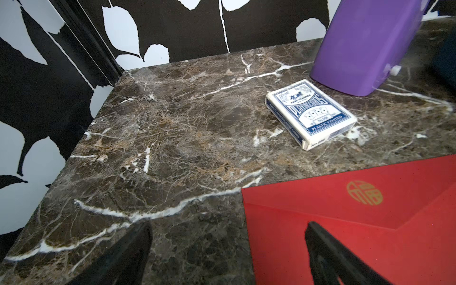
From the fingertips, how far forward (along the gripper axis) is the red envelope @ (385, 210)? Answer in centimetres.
3.7 centimetres.
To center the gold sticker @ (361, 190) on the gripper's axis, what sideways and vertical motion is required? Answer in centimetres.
Right by 13.4 centimetres / down by 2.4 centimetres.
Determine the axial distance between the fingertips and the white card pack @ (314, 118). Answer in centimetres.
11.9 centimetres.
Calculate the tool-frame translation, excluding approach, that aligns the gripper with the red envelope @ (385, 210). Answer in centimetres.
Right by 14.4 centimetres / down by 3.0 centimetres.
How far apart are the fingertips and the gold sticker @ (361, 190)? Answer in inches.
5.8 inches.
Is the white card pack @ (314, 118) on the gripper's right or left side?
Right.
